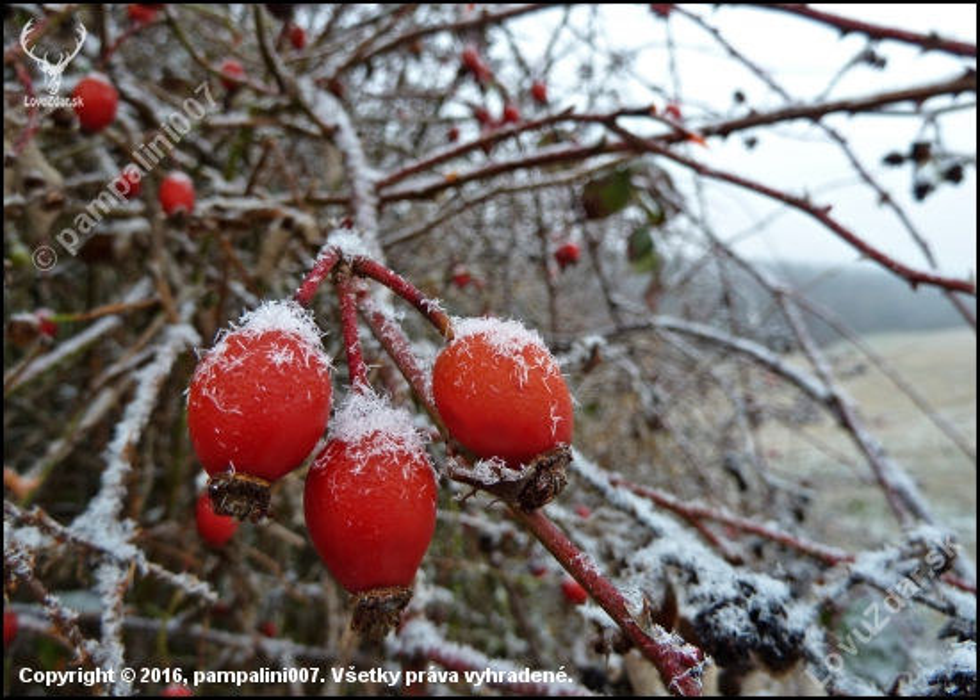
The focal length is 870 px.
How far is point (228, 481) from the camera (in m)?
0.078
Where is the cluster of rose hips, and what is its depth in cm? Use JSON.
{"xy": [366, 433], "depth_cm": 8.1}
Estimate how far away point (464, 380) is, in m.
0.076
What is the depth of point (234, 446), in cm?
7.7
